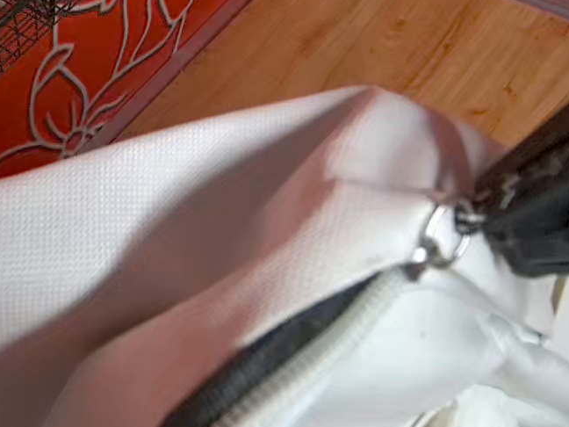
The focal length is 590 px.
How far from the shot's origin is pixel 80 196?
0.375 feet

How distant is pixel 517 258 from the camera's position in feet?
0.435

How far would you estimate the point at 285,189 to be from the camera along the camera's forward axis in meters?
0.128

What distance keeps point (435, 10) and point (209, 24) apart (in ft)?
0.788

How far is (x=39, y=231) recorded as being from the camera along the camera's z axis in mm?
111

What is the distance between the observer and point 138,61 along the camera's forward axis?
2.046ft

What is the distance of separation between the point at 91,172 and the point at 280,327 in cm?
4.8

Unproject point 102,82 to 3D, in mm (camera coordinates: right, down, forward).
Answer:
(-192, -130, 590)

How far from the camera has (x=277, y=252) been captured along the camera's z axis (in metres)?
0.104

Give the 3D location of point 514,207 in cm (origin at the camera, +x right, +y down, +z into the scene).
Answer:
(4.1, -0.2, 12.6)

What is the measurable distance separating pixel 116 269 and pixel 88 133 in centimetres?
53.3

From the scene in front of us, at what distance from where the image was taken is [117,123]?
2.055 feet

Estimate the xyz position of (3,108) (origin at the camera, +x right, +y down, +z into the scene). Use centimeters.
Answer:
(-25.8, -8.9, 49.5)

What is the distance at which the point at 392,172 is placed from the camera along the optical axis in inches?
4.94

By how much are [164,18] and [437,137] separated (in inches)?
21.49

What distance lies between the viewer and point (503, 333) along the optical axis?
131mm
